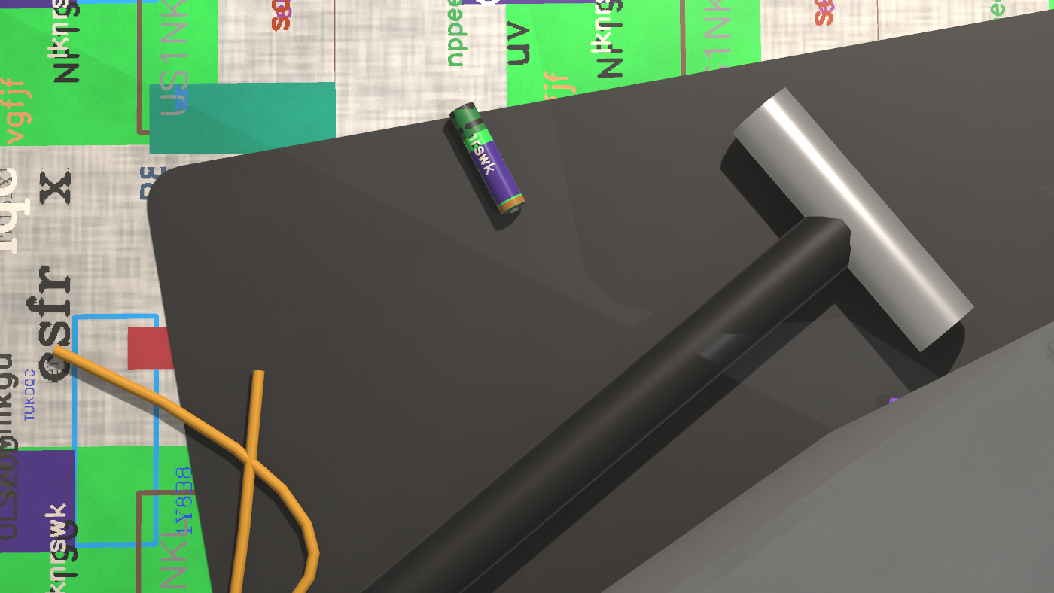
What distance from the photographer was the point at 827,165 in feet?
3.853

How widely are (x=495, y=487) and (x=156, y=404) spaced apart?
13.5 cm

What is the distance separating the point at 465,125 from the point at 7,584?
0.248m

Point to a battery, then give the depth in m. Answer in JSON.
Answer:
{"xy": [487, 158], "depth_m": 1.190}

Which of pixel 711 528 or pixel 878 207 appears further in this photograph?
pixel 878 207

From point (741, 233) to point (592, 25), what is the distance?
99 millimetres

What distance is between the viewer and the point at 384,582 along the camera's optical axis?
1.164 m

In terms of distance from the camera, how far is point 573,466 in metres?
1.164

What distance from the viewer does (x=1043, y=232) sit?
3.931ft

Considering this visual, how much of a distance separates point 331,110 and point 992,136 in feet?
0.840

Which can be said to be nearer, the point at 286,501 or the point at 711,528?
the point at 711,528

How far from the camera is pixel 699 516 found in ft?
3.897

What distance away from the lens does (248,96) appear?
1.203 m

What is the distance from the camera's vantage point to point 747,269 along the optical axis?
46.36 inches

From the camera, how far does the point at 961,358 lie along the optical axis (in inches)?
46.99

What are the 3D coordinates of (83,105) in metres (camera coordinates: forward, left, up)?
(1.203, 0.172, 0.074)

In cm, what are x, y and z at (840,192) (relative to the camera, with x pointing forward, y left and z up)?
(117.3, -11.8, 3.9)
